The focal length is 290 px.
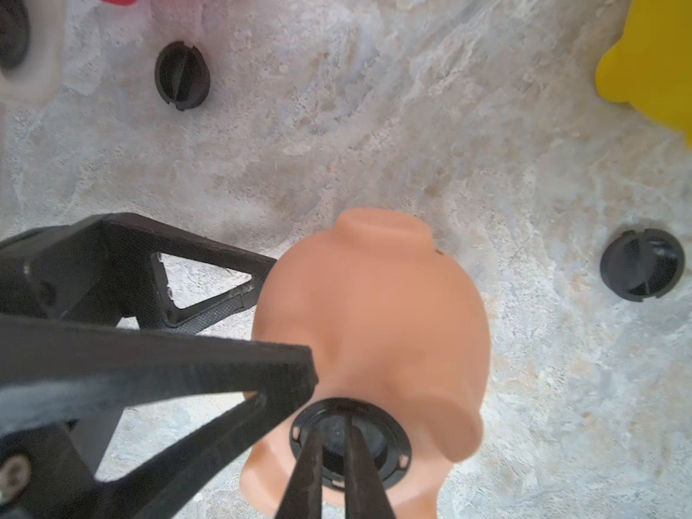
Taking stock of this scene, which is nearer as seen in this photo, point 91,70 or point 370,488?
point 370,488

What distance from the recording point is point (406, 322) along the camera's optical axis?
0.094 meters

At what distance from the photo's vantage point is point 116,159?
0.202 meters

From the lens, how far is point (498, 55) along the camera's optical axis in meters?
0.173

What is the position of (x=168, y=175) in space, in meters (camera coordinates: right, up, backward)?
(-0.123, 0.054, -0.199)

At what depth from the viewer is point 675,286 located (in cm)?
17.4

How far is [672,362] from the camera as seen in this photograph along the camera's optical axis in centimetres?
17.8

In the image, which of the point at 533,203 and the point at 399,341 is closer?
the point at 399,341

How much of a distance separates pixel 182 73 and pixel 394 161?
0.469 feet

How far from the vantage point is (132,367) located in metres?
0.058

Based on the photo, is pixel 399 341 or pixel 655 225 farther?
pixel 655 225

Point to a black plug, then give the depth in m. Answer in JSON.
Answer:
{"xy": [387, 443], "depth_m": 0.095}

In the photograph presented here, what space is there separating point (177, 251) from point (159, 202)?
9.6cm

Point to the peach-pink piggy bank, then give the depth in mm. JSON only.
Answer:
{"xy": [381, 292], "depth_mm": 98}

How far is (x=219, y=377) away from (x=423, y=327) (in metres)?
0.062

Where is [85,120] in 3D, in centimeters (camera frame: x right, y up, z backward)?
(-18.4, 9.1, -20.2)

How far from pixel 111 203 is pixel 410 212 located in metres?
0.212

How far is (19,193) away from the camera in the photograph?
212mm

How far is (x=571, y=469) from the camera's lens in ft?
0.621
